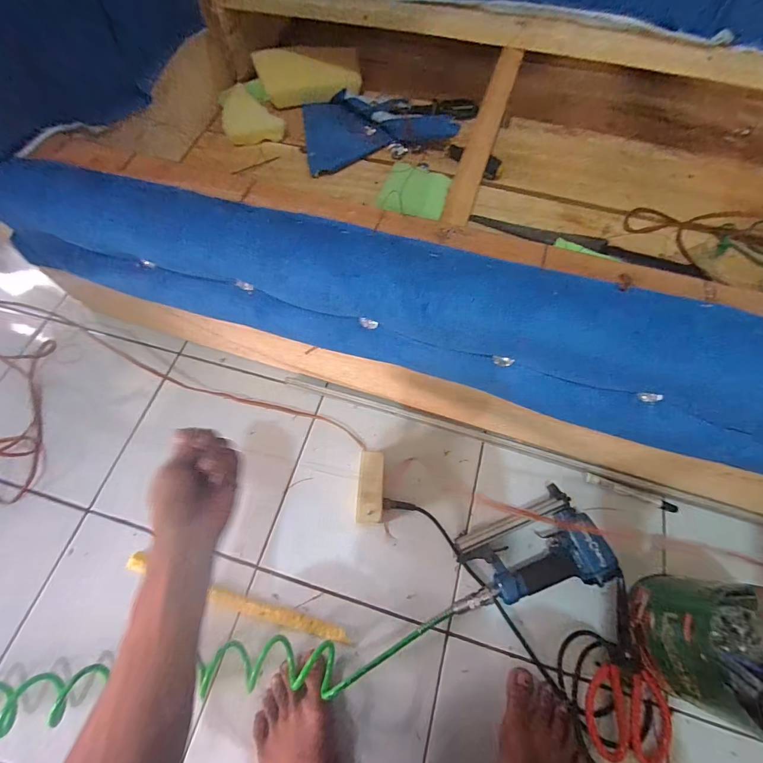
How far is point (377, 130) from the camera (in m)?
0.618
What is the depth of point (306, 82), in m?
0.654
